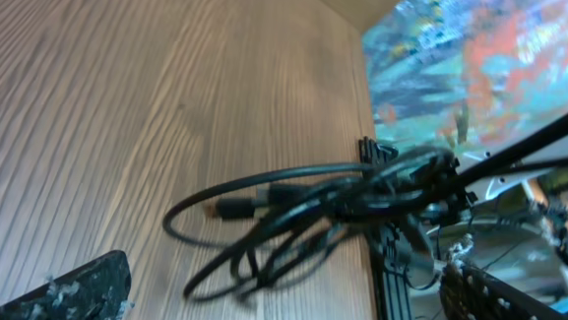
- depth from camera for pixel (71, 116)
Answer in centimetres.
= 31.6
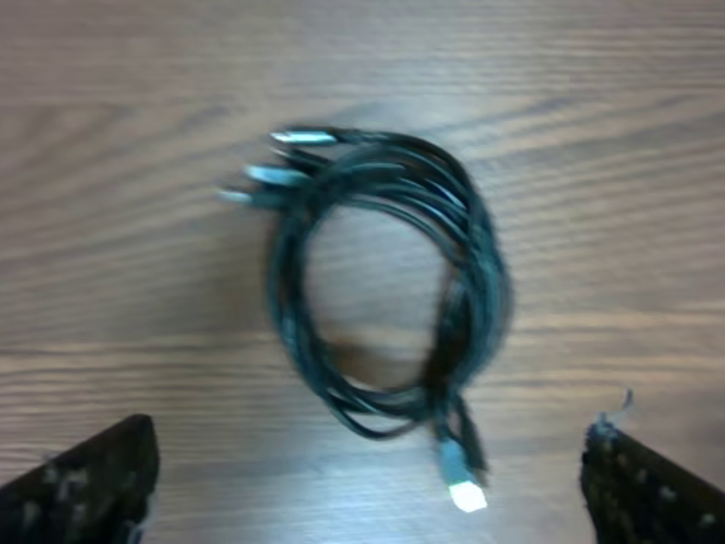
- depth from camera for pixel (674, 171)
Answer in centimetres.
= 27.2
